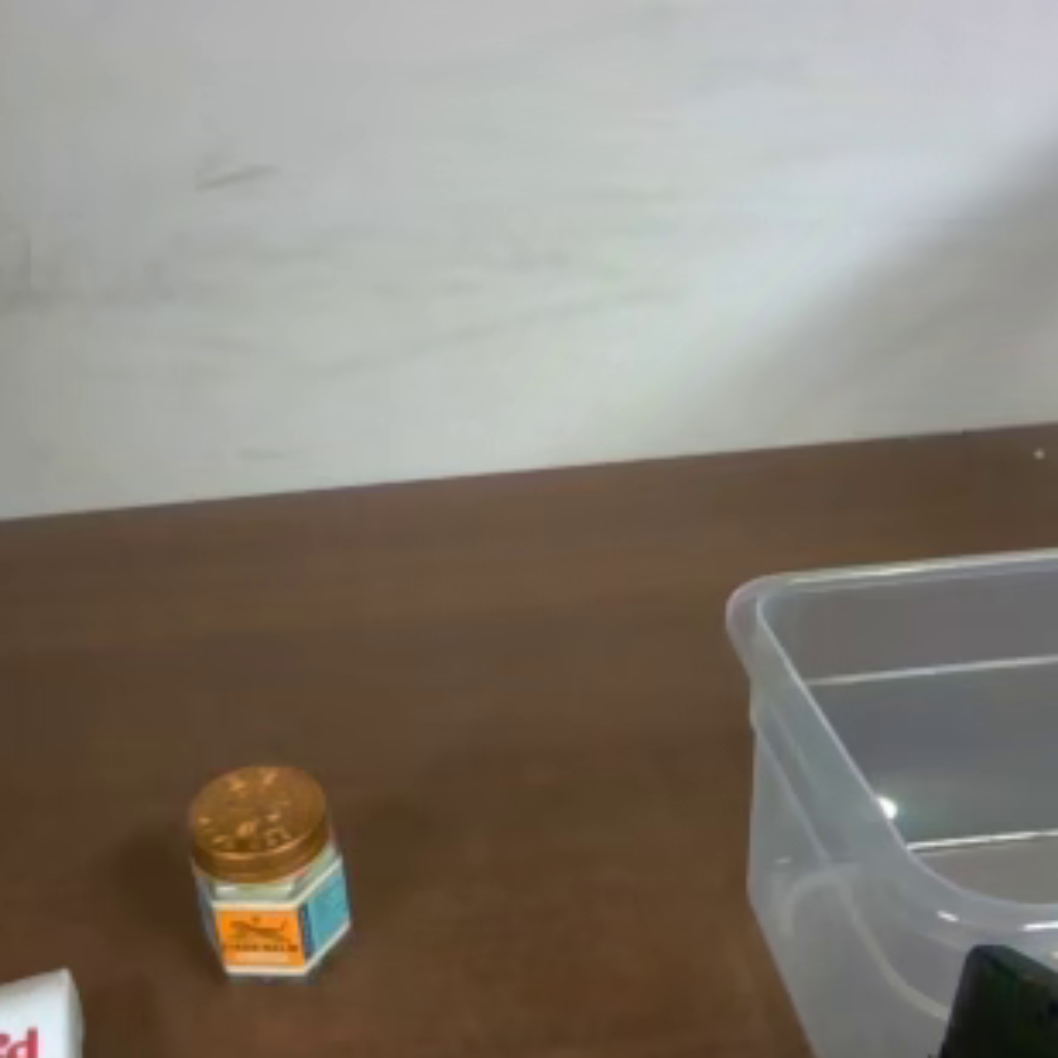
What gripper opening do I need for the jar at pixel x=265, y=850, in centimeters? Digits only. 3.8
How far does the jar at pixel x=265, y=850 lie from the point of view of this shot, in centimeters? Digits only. 29.2
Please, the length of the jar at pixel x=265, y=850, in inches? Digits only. 2.3
